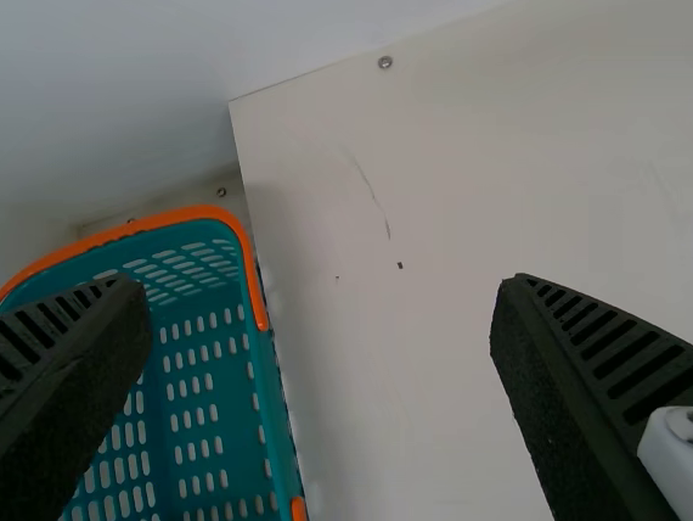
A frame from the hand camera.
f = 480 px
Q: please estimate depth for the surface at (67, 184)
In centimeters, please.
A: The surface at (67, 184) sits about 59 centimeters away.
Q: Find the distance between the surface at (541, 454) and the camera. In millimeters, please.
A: The surface at (541, 454) sits about 85 millimeters away.
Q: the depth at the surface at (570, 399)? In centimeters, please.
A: Somewhere near 7 centimeters.
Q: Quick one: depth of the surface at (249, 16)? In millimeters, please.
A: It's 413 millimeters away.
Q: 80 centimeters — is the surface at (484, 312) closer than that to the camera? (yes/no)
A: yes
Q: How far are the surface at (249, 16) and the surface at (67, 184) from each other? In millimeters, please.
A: That's roughly 335 millimeters.
